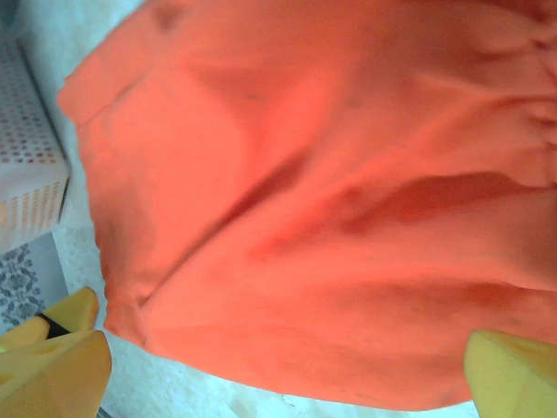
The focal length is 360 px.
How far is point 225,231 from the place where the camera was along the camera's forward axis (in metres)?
0.217

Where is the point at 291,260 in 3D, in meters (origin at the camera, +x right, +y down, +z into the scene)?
(0.007, 0.026, 0.185)

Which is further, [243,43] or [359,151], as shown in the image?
[243,43]

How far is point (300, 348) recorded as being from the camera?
21.0 centimetres

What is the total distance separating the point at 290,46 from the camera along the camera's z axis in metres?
0.161

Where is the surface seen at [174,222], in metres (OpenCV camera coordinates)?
(-0.083, 0.011, 0.294)

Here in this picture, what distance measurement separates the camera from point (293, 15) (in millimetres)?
155

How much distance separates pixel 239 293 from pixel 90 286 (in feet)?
1.514

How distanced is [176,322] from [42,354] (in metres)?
0.219

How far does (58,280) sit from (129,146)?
0.592 meters

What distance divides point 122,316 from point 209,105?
1.115 feet

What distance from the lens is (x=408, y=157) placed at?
0.453 ft

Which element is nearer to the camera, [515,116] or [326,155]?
[515,116]

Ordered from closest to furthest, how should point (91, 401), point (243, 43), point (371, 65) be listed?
1. point (91, 401)
2. point (371, 65)
3. point (243, 43)

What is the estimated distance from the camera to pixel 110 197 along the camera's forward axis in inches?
15.77

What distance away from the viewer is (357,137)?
0.147 m

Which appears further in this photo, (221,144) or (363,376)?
(221,144)

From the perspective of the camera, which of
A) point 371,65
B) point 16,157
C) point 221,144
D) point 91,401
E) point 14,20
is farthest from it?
point 14,20

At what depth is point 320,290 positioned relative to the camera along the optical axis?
183mm

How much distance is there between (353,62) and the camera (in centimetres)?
14.6

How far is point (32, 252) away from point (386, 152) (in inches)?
31.99

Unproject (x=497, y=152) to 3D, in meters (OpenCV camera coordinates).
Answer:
(0.077, -0.020, 0.124)

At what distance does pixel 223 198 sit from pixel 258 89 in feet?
0.258
